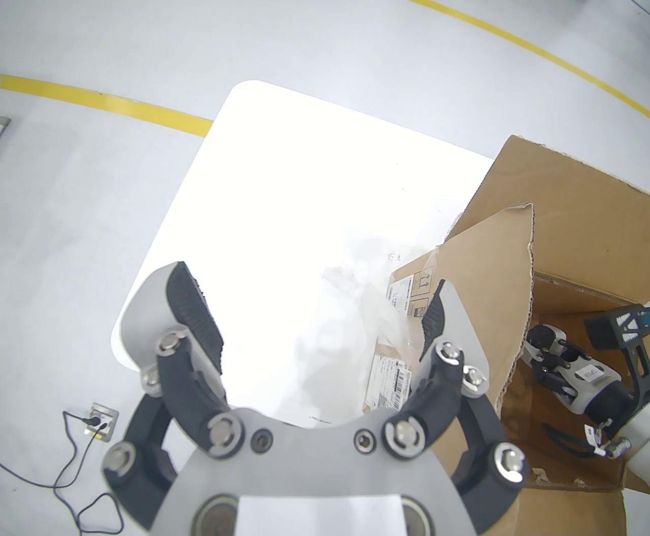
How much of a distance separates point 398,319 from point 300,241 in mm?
206

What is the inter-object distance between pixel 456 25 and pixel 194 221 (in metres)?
2.15

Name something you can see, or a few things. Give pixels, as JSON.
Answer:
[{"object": "clear plastic bag", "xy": [355, 304]}]

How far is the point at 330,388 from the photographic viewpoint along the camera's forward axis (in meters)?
0.39

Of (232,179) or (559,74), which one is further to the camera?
(559,74)

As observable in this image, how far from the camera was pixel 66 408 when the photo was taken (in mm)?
855

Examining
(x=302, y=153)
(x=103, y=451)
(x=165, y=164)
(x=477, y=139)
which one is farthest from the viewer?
(x=477, y=139)

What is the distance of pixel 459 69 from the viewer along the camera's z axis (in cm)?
136.6

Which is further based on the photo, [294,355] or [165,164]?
[165,164]

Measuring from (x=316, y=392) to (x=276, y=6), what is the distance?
6.620 ft

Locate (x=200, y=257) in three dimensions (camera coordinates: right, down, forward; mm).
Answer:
(-198, -22, 412)

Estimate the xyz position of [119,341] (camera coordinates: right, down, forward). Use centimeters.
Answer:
(-31.9, 11.5, 37.7)

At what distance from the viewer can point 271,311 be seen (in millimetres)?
404

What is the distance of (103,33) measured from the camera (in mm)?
1201

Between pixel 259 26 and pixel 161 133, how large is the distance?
2.816ft

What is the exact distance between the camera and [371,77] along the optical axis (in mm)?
1287

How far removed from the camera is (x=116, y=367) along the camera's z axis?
2.988ft

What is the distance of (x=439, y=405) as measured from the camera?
7.0 cm
